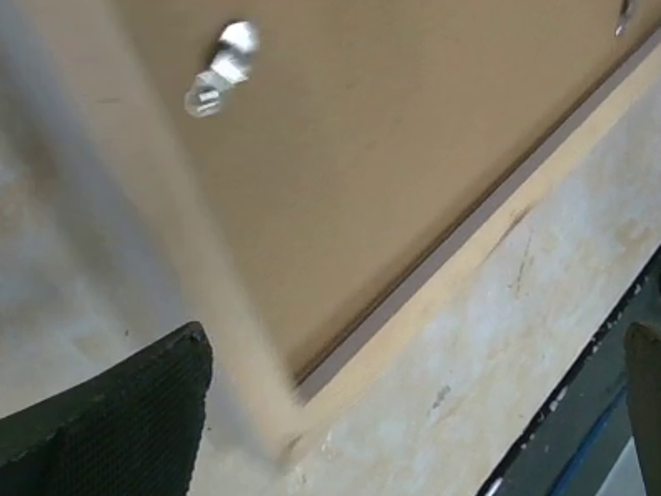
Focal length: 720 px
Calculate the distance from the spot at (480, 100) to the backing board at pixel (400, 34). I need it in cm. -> 4.6 cm
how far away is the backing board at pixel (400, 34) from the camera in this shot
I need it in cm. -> 21.2 cm
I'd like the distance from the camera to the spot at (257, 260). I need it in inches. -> 7.9 in
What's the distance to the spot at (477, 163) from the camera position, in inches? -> 9.7 in
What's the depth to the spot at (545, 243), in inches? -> 12.5 in
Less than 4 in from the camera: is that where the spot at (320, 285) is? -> No
